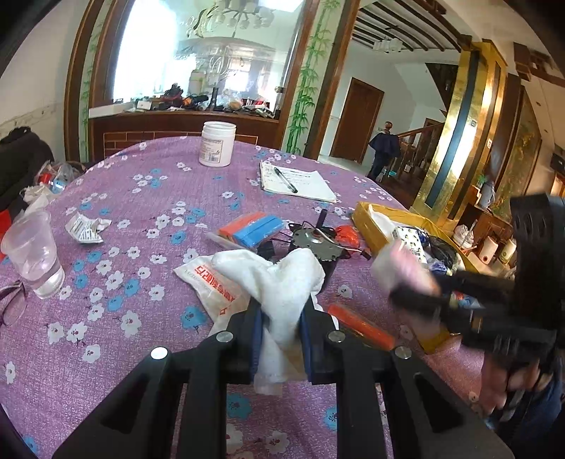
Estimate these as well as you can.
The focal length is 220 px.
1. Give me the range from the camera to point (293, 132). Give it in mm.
1308
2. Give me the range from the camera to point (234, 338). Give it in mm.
78
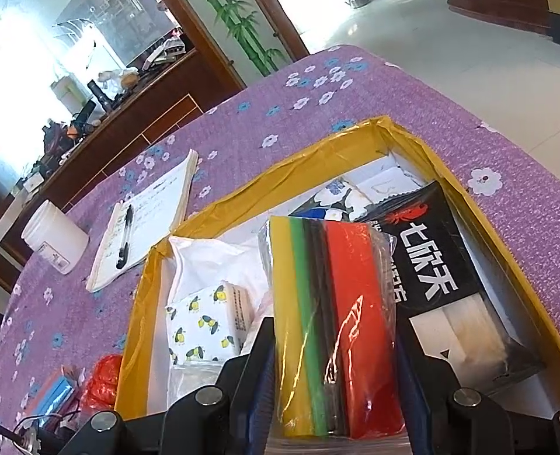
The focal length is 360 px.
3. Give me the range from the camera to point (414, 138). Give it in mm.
202
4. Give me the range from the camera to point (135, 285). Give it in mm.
362
